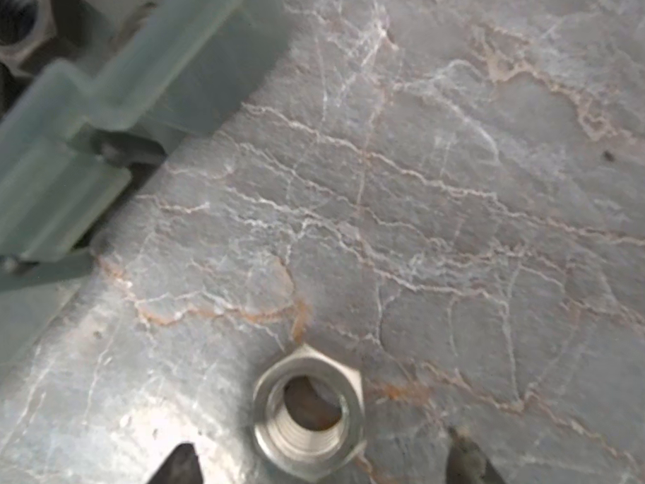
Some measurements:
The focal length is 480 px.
What's the range from the camera to the spot at pixel column 89, row 41?
Answer: 4.4 inches
Tell me the distance from the viewpoint to the spot at pixel column 45, row 34.
Answer: 4.0 inches
Let me know whether the spot at pixel column 141, row 92 is farther from the camera than 5.8 inches.
Answer: no
At what distance from the camera does the spot at pixel column 9, row 463 appear?
Answer: 4.8 inches
Is the spot at pixel column 316, row 141 more than 3 inches from where the picture was taken?
Answer: yes
